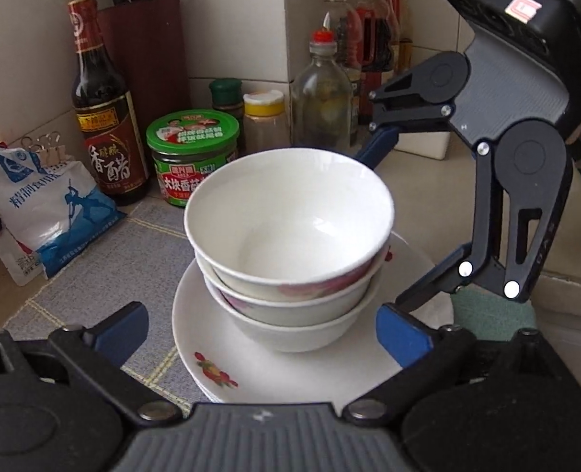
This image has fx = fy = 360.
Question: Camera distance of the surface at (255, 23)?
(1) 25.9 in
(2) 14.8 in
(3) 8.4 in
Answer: 2

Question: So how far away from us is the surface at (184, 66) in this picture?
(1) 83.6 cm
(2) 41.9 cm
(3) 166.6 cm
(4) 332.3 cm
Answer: 2

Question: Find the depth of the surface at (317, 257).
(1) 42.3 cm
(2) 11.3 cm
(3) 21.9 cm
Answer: 3

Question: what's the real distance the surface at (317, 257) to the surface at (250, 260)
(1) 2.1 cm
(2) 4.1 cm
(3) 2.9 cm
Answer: 2

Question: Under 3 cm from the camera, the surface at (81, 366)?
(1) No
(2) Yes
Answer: 1

